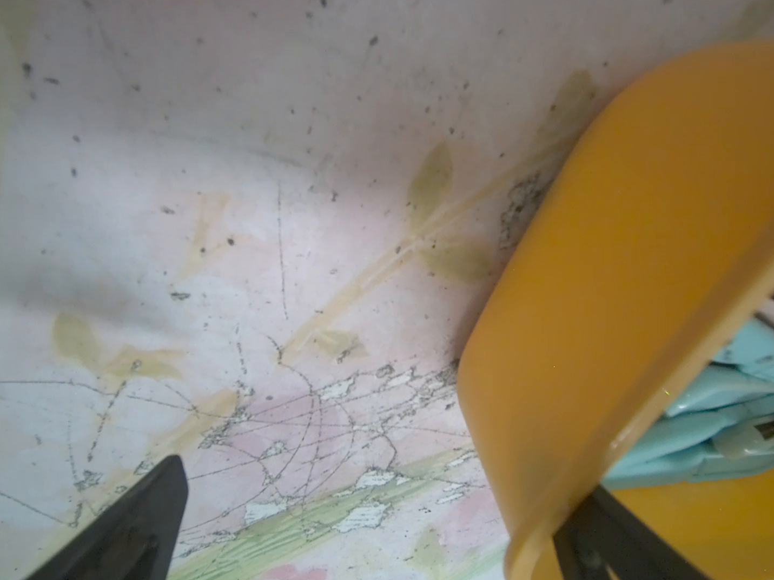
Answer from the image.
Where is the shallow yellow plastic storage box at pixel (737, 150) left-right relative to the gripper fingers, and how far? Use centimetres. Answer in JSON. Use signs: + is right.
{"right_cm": 6.4}

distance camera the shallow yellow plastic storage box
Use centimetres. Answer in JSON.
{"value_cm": 6.3}

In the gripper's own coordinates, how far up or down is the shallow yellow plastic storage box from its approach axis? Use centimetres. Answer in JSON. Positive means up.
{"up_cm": 7.7}

